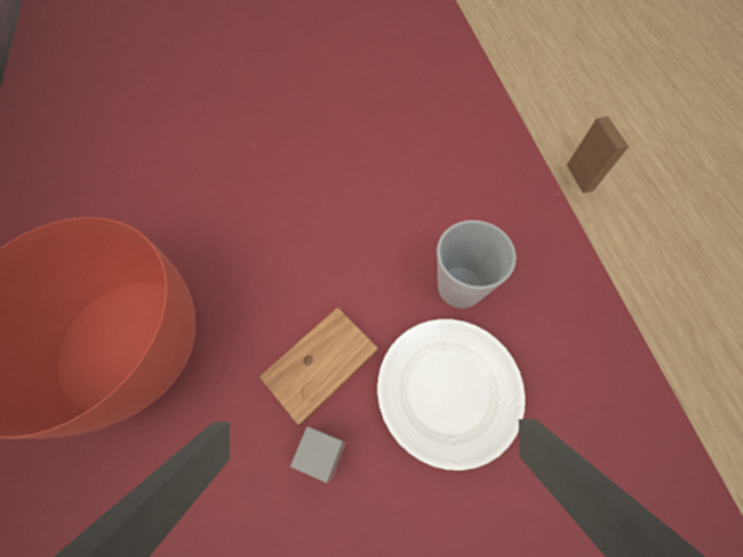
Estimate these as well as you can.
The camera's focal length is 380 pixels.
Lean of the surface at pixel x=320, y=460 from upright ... 90°
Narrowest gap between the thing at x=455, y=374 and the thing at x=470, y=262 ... 0.023 m
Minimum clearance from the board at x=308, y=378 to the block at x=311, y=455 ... 0.014 m
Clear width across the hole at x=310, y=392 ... 0.021 m
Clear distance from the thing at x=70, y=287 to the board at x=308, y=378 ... 0.088 m
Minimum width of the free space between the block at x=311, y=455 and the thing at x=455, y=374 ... 0.051 m
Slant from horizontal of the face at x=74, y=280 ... 70°
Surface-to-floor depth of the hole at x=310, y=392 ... 0.005 m
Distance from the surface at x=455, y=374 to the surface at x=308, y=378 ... 0.181 m
